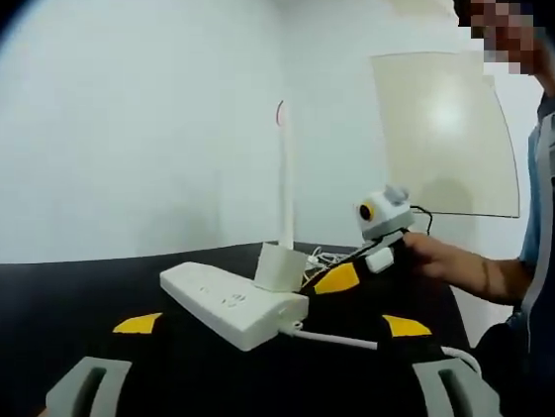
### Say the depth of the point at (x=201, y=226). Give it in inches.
Depth: 25.9 in.

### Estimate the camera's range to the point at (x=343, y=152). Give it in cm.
83.6 cm from the camera.

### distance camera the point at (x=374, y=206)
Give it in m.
I'd say 0.262 m.

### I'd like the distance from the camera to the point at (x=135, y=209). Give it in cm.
47.5 cm from the camera.

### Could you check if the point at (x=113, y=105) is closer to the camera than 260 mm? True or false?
false

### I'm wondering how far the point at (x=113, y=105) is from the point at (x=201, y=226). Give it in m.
That's roughly 0.484 m.

